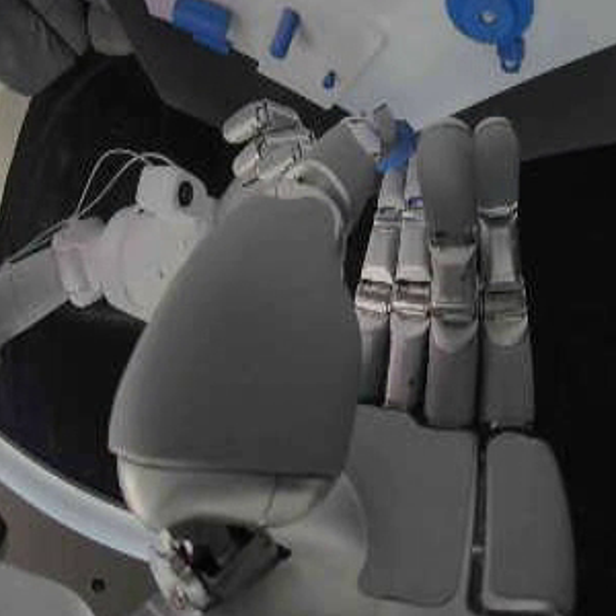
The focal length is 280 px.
The depth at point (x=419, y=89) is 23 cm.
Point (x=161, y=3) lies at roughly 21 cm from the camera.
The estimated distance from point (x=481, y=93) to point (x=198, y=11) is 29 cm.
The depth of point (x=247, y=19) is 22 cm.
The image puts point (x=282, y=15) at a depth of 18 cm.
Point (x=481, y=93) and point (x=395, y=91) differ in depth, and the closer of them is point (x=481, y=93).
The real-world distance between point (x=419, y=89) and point (x=247, y=19) is approximately 19 cm.
